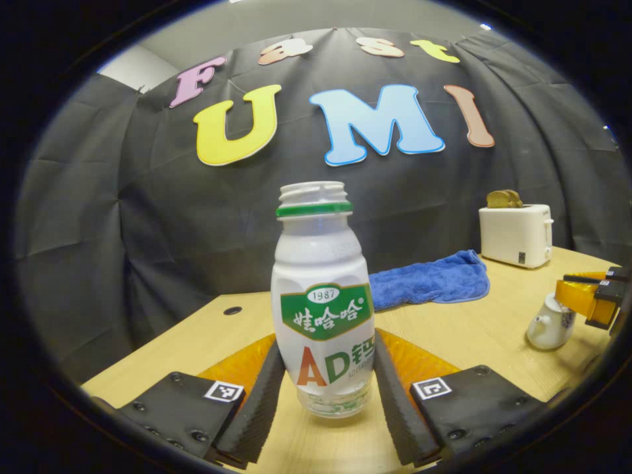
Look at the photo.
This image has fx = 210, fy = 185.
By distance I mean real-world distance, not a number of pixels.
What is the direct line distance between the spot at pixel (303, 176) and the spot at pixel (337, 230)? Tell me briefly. About 0.551 m.
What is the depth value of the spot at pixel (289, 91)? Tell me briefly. About 0.579 m from the camera.
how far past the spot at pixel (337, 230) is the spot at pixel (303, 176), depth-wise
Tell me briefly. Roughly 0.510 m farther from the camera.
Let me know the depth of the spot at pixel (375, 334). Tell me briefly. Approximately 0.123 m.
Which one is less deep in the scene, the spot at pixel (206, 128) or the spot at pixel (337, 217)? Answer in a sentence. The spot at pixel (337, 217) is closer to the camera.
